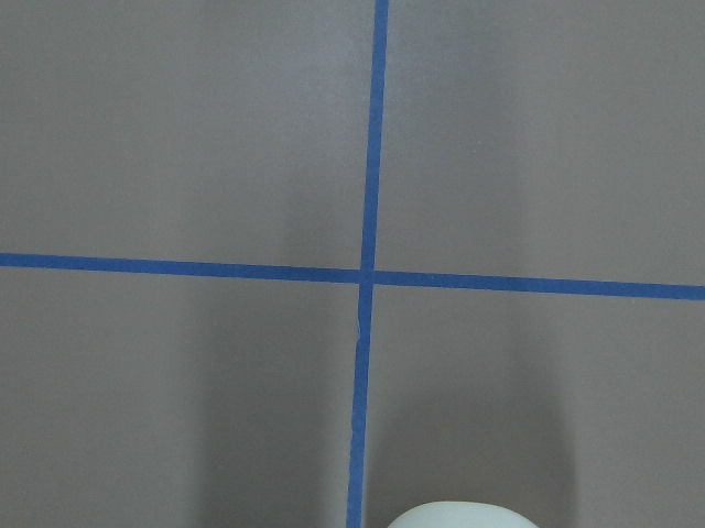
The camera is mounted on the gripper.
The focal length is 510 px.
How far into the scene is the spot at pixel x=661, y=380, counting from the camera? Roughly 35.2cm.
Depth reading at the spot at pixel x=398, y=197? Approximately 37.4cm.
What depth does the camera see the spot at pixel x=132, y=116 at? I'd say 39.1cm.
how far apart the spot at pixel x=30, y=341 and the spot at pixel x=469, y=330 About 32.2cm apart.
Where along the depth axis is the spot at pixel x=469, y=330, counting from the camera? The depth is 36.1cm.
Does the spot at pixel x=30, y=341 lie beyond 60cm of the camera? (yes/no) no
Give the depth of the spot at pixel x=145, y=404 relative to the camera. The depth is 36.6cm.
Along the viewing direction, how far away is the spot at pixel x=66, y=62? Around 39.8cm.
